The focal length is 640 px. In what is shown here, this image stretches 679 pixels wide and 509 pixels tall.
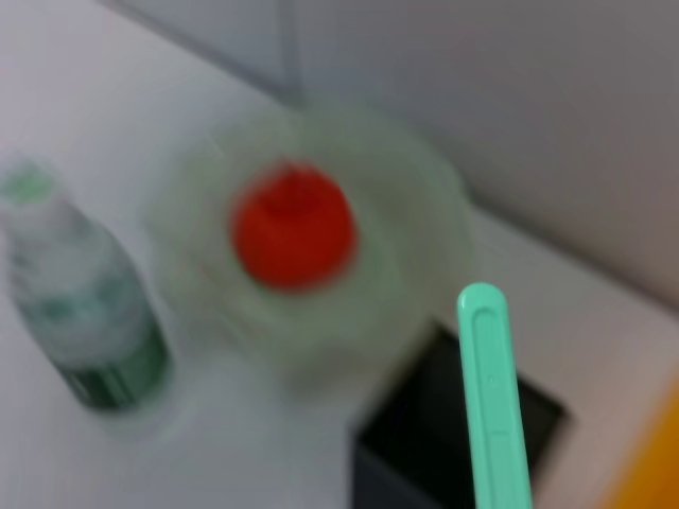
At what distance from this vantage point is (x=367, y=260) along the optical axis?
18.53 inches

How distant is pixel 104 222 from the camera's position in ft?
1.657

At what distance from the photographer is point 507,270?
473 millimetres

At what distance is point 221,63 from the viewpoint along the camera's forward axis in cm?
62.4

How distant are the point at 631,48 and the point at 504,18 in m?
0.079

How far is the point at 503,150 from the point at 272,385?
23.4 cm

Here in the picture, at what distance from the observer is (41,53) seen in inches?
25.17

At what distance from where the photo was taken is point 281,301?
451 mm

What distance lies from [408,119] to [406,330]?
17.6 centimetres

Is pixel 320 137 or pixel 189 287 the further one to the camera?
pixel 320 137

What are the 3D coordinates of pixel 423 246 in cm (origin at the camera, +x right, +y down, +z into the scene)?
(5.5, -0.7, 45.9)

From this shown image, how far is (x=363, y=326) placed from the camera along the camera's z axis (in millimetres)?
438

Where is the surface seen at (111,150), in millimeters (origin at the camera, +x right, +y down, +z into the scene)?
(-201, -91, 556)

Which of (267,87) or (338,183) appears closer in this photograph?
(338,183)

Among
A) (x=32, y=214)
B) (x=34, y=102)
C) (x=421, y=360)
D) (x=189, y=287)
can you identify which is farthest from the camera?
(x=34, y=102)

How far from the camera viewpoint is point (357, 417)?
40.0 centimetres

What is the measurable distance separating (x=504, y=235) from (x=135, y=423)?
0.294 meters

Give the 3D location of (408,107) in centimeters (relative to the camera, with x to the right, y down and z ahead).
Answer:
(4.8, -11.6, 50.1)

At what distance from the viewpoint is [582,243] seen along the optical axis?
1.559 feet

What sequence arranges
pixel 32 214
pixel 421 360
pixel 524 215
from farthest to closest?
pixel 524 215 > pixel 421 360 > pixel 32 214

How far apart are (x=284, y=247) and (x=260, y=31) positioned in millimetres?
229

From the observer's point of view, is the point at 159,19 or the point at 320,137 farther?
the point at 159,19

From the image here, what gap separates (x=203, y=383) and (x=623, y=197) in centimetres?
30.2
